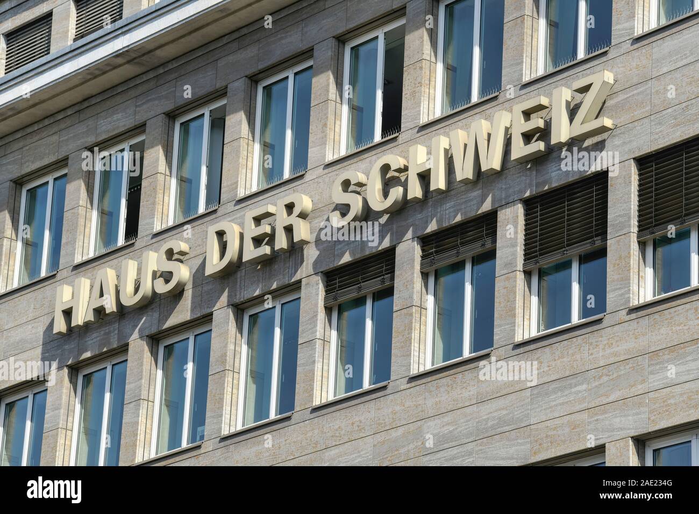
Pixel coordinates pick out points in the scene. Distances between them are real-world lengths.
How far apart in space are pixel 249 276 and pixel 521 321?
7.28 m

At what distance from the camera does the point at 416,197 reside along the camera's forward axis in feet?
115

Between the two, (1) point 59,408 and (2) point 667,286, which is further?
(1) point 59,408

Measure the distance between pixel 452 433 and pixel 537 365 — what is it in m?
2.03

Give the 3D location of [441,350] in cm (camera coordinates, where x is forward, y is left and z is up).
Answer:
(3453, -168, -171)

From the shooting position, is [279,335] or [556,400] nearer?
[556,400]

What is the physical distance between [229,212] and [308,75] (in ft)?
10.7

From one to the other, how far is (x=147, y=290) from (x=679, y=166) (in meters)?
12.9

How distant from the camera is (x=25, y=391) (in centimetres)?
4256

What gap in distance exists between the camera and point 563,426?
31.3 m

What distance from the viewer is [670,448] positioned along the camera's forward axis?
3020cm

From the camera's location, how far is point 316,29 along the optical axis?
38.7 metres

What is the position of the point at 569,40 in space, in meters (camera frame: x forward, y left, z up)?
(34.56, -4.03, 3.98)

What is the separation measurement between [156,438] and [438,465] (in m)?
8.51

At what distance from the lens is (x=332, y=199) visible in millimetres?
36844

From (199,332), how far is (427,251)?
6423 mm

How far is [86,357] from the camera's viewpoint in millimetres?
40969

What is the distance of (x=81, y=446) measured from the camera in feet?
134

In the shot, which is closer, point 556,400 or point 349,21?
point 556,400

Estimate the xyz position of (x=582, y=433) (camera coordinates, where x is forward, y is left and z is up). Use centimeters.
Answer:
(3098, -383, -289)

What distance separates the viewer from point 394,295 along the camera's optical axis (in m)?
35.3
